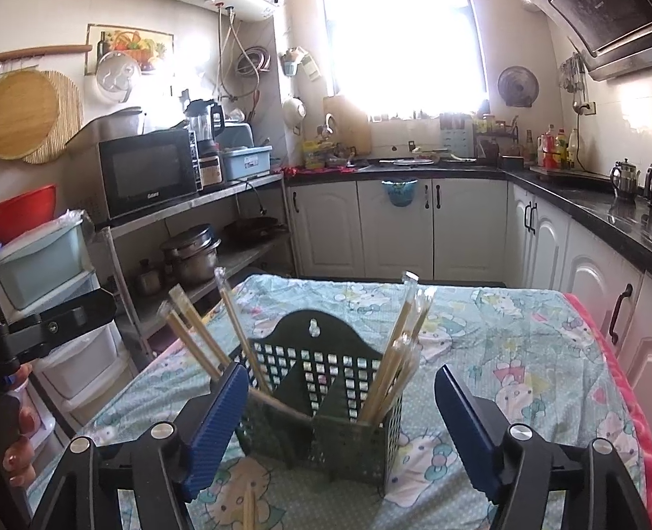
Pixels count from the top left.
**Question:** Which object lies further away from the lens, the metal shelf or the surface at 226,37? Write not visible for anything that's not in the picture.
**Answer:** the surface at 226,37

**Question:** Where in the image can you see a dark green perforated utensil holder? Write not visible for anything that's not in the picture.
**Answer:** 344,444

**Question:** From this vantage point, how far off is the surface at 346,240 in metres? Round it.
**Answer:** approximately 1.8 meters

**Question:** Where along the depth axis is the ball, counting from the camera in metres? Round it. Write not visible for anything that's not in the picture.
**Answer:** not visible

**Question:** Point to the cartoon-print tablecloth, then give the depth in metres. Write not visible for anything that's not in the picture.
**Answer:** 522,342, 0.4 meters

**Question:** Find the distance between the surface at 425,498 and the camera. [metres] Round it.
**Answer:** approximately 0.2 meters

